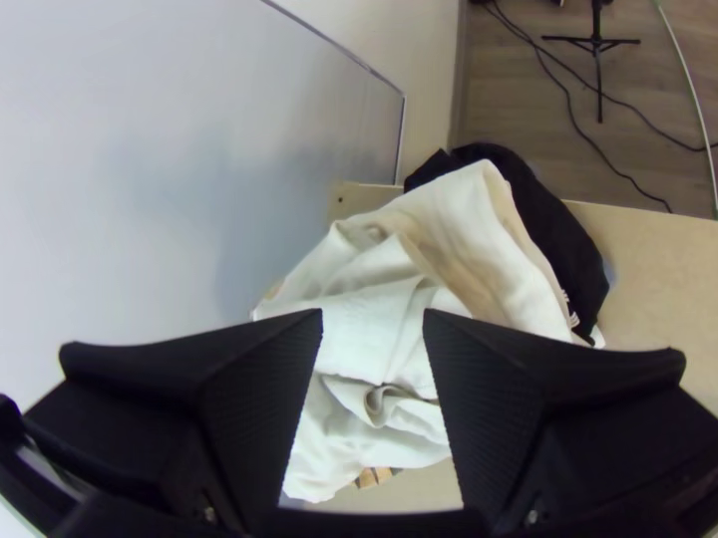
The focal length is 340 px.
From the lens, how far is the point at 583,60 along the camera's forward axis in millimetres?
923

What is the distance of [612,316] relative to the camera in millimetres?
286

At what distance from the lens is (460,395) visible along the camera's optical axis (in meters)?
0.078

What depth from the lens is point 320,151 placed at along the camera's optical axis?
63.0 cm

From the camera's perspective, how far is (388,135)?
80.9cm

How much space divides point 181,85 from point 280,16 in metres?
0.232

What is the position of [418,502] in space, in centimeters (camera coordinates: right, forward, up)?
(8.3, 42.6, -35.9)

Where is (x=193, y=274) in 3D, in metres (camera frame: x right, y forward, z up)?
(-0.244, 0.467, -0.013)

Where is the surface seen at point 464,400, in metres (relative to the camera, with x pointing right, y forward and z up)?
(0.024, 0.075, -0.032)

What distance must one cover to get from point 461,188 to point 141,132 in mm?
410

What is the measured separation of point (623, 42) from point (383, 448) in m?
1.527

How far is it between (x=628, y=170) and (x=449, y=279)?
3.962 ft

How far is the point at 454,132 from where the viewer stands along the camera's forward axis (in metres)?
1.163

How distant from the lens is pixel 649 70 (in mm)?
771

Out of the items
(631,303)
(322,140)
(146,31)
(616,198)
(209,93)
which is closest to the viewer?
(631,303)

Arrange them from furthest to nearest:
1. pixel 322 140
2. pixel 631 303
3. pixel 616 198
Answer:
pixel 616 198, pixel 322 140, pixel 631 303

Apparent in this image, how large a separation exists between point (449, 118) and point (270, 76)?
0.803 meters

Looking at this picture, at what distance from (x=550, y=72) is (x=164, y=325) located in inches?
56.65

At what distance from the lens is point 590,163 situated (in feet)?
3.193

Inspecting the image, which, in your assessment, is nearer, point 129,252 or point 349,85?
point 129,252

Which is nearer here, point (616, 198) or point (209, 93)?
point (209, 93)

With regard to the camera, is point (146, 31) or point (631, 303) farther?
point (146, 31)

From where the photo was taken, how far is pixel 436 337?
96 millimetres
